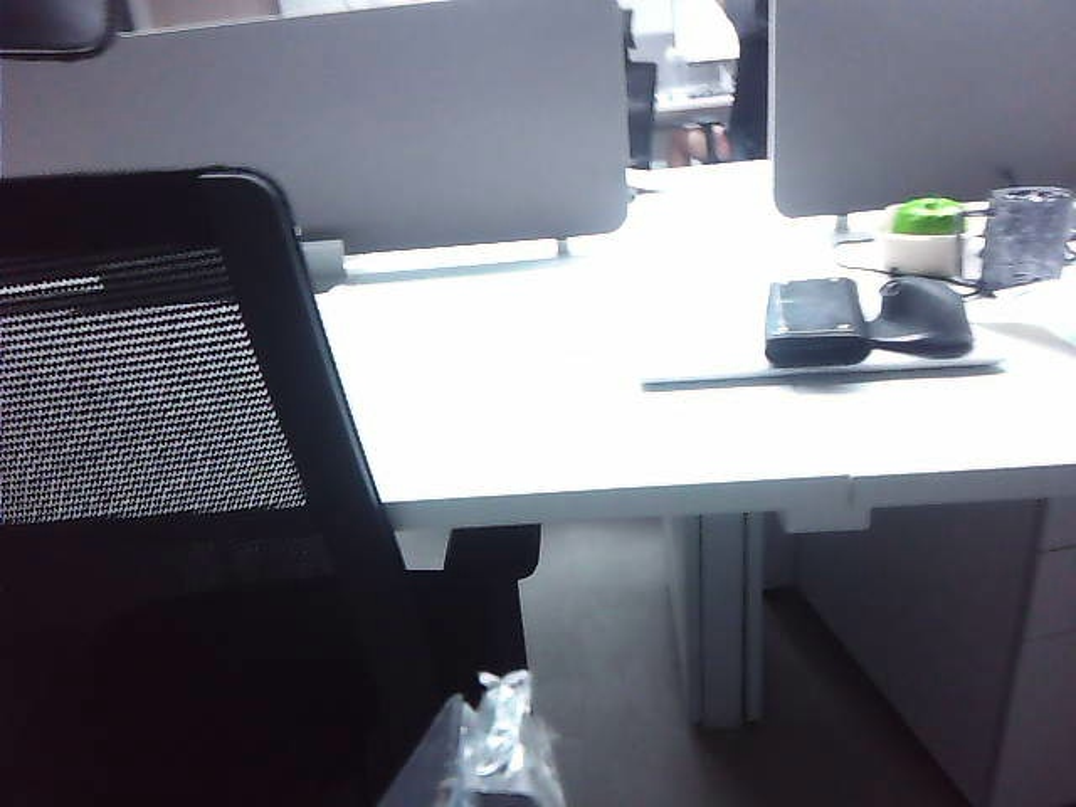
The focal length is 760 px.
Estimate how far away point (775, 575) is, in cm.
158.5
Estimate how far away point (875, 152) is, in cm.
106.0
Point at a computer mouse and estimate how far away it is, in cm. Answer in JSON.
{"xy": [920, 320], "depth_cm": 65.0}
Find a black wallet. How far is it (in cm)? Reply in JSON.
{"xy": [816, 327], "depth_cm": 63.8}
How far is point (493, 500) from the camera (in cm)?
51.6
